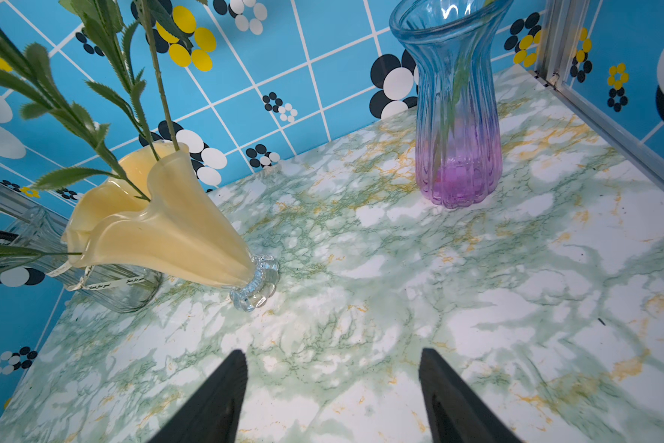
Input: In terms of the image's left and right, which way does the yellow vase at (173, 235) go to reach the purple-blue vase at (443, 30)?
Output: Right.
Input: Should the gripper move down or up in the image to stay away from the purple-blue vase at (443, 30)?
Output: Down.
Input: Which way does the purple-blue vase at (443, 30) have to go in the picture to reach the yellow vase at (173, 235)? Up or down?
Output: Down.
